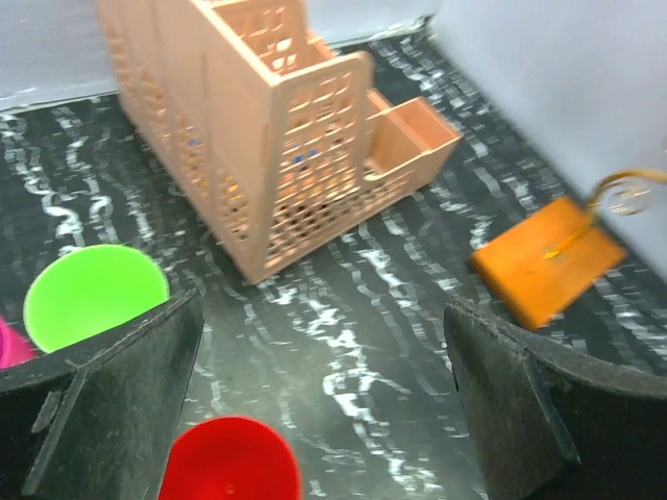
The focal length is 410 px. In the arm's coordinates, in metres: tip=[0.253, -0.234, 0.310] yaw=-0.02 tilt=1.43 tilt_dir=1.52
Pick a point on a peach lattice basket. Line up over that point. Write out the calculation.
Peach lattice basket: pixel (272, 127)
Spot straight below the gripper: (255, 429)
Error right in the picture ≈ -0.024 m (as if seen from straight overhead; perspective puts the point's pixel right of the landing spot)
Error up in the picture ≈ 0.147 m
Picture right, in the arm's axes = (cos(yaw), sin(yaw)) = (cos(-0.02), sin(-0.02)) = (1.000, -0.020)
Picture up, in the arm's axes = (-sin(yaw), cos(yaw)) = (0.020, 1.000)
Move = error right · picture right + error up · picture up = -0.024 · (1.000, -0.020) + 0.147 · (0.020, 1.000) = (-0.021, 0.147) m
Target = tip + move = (0.253, -0.234) + (-0.021, 0.147) = (0.232, -0.087) m
Distance to move = √((-0.021)² + 0.147²) = 0.148 m
Lined up before the move (within 0.02 m)? 0.148 ≥ 0.02, so no
